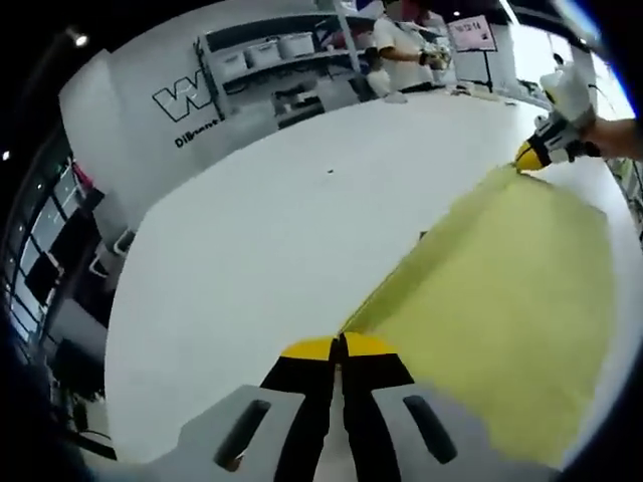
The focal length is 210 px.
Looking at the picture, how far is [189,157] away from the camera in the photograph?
6.147 feet

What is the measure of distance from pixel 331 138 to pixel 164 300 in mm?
506

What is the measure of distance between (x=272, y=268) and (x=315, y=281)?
0.171 ft

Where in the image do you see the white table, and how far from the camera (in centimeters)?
[271,252], 22.8 centimeters

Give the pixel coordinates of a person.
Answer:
(402,45)

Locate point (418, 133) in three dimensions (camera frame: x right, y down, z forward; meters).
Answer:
(0.210, -0.245, 0.409)

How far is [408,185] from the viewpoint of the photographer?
10.14 inches

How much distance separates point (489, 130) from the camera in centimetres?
37.5

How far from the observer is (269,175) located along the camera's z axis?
1.352 ft

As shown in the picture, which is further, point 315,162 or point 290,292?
point 315,162

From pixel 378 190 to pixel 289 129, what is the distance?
69.9cm

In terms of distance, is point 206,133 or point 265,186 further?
point 206,133

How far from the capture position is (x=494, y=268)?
129 millimetres

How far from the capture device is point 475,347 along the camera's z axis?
95 mm

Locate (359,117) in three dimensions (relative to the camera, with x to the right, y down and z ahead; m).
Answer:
(0.113, -0.424, 0.645)

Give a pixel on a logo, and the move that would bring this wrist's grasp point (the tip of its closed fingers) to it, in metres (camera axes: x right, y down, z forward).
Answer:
[187, 100], offset (-1.508, -1.569, 1.443)

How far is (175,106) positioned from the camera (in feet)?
4.964

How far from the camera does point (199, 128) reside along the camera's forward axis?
180.5cm

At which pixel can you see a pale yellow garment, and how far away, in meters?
[501, 301], 0.108 meters

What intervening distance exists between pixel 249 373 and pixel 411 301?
13.1 centimetres

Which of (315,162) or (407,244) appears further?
(315,162)
